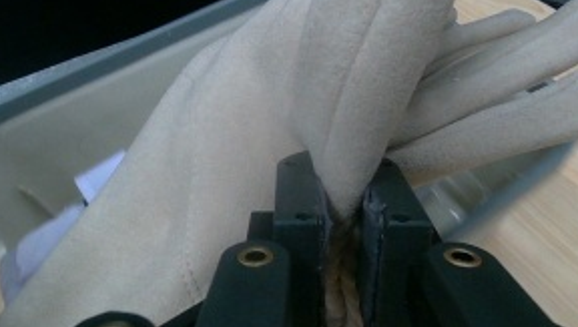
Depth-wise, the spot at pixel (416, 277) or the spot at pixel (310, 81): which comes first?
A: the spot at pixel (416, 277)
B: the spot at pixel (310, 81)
A
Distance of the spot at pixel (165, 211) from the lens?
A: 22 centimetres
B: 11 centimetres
B
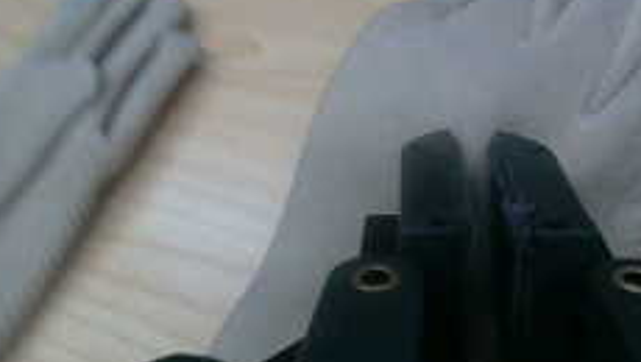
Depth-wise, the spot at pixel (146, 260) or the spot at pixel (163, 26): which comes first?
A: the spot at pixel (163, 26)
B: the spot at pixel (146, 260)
B
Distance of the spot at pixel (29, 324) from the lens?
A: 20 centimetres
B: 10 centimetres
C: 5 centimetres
A
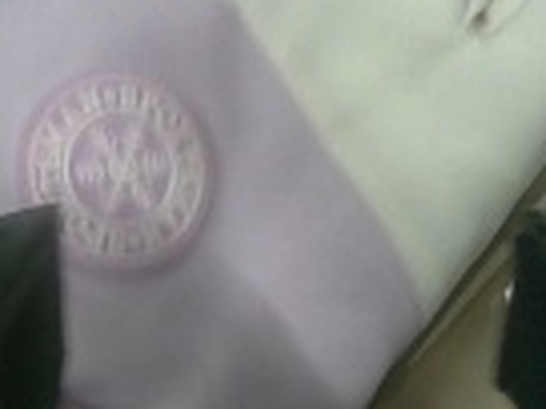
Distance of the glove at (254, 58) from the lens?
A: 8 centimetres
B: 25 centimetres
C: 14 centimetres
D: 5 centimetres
C
